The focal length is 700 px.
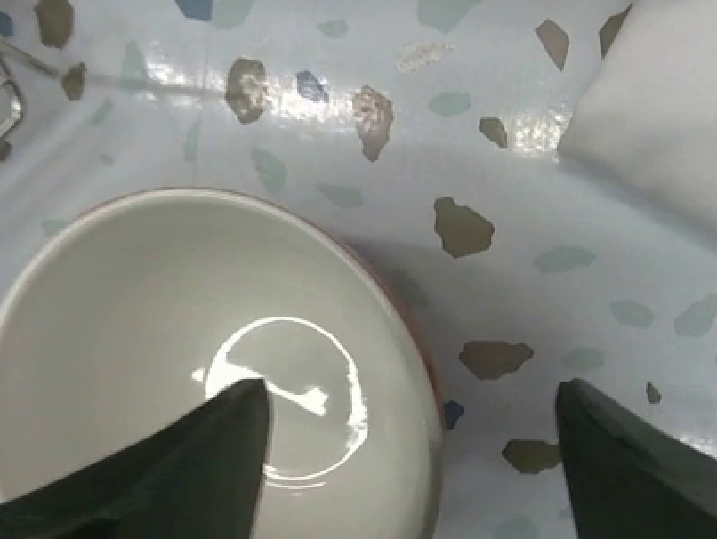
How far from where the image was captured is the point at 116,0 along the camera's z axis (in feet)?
0.754

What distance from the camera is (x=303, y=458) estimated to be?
0.220 metres

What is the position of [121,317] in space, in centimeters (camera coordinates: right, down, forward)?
(-6.3, 1.3, 19.3)

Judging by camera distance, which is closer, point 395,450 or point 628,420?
point 628,420

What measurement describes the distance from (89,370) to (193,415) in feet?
0.271

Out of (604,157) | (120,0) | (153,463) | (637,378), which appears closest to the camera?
(153,463)

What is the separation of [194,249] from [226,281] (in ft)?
0.104

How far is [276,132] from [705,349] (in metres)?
0.138

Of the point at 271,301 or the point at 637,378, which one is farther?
the point at 271,301

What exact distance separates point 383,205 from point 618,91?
0.075 m

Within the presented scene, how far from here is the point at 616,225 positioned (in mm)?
188

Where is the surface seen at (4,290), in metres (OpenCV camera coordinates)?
(-0.121, 0.008, 0.250)

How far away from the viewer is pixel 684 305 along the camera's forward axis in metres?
0.183

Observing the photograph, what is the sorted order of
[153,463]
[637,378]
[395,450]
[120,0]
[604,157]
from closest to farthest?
[153,463], [604,157], [637,378], [395,450], [120,0]

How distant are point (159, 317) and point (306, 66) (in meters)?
0.086

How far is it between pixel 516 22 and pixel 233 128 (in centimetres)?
8.9

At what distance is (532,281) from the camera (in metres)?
0.195

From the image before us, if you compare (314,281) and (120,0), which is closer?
(314,281)

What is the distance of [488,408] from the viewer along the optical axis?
201 millimetres

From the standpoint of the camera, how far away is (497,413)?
201mm

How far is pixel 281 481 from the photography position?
8.74 inches

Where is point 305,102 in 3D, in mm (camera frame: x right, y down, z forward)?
(-15, -49, 213)

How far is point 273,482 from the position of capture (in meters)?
0.223
